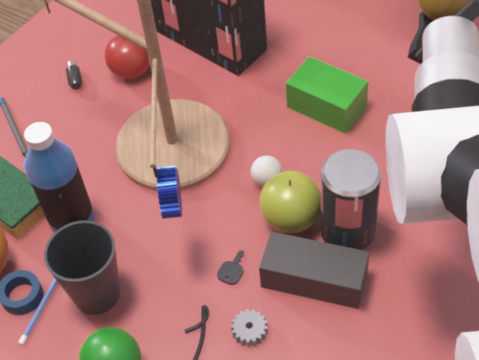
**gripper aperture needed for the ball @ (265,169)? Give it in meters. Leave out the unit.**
0.039

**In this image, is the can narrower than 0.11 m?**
Yes

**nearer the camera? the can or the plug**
can

